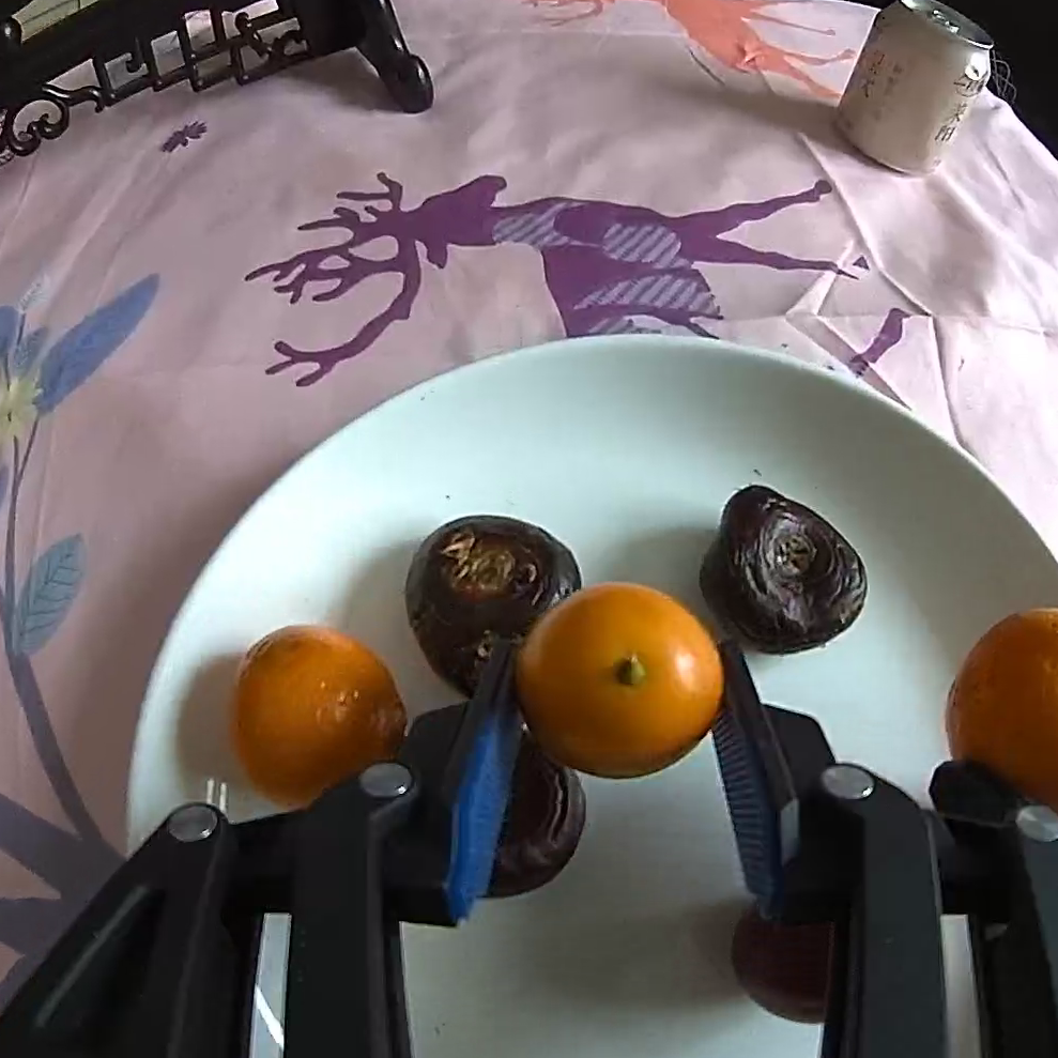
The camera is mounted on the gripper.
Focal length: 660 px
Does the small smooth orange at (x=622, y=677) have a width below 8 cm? yep
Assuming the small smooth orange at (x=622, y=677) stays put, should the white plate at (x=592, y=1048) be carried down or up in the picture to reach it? up
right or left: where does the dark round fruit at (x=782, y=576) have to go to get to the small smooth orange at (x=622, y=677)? left
